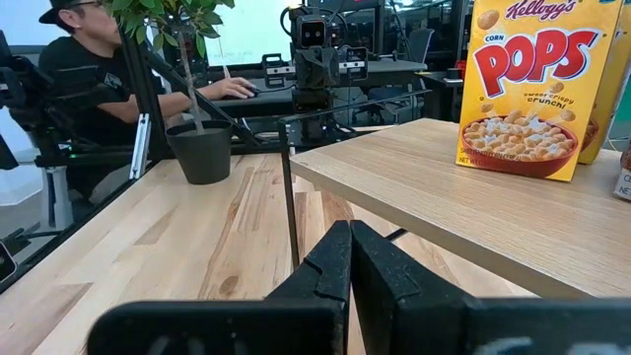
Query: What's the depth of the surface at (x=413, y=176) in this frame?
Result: It's 227 mm away.
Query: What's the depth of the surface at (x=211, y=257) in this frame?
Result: It's 391 mm away.
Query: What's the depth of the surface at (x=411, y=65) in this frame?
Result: It's 1180 mm away.
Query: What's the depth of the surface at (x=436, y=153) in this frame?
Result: It's 268 mm away.
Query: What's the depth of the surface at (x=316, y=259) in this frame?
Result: It's 75 mm away.
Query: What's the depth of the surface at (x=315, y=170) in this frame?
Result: It's 249 mm away.
